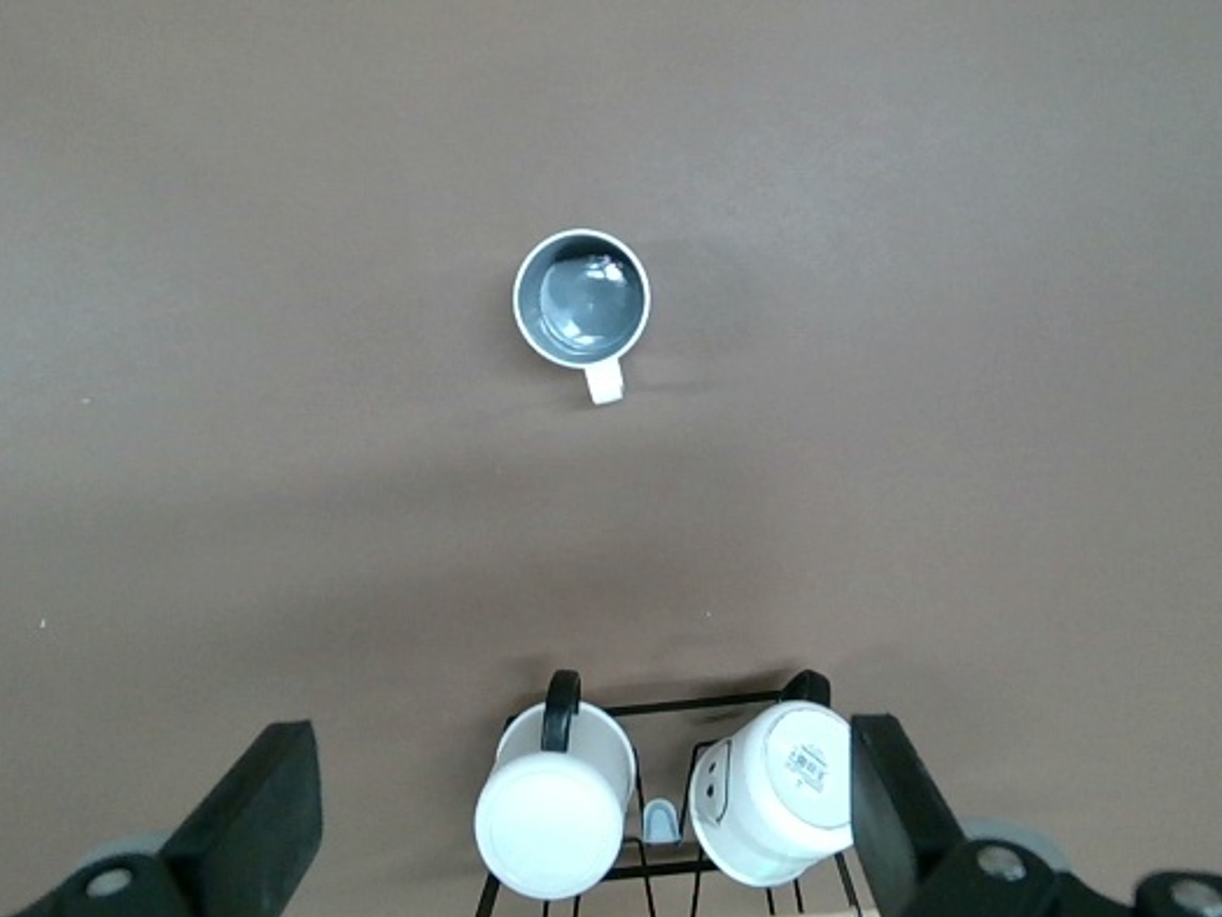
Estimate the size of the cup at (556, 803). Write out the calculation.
True size ≈ 11.7 cm
Endpoints: (524, 895), (591, 706)
Size in pixels = √((591 − 524)² + (895 − 706)²) = 201 px
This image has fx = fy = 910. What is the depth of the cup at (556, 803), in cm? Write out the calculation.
Depth = focal length × true size ÷ size in pixels = 910 × 11.7 ÷ 201 = 53.0 cm
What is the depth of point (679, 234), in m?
0.626
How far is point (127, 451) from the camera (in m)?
0.653
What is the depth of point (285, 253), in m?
0.633
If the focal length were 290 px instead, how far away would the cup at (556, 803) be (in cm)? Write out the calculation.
Depth = focal length × true size ÷ size in pixels = 290 × 11.7 ÷ 201 = 16.9 cm
